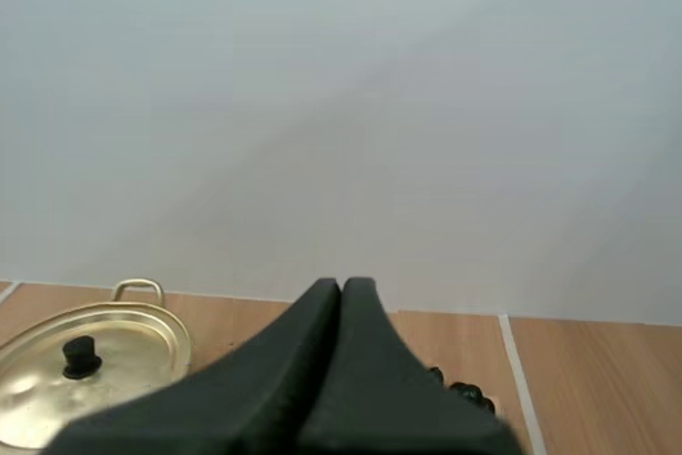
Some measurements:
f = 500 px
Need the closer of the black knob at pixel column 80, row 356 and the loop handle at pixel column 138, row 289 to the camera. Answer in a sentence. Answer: The black knob sits closer.
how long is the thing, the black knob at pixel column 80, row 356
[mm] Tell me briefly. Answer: Approximately 34 mm.
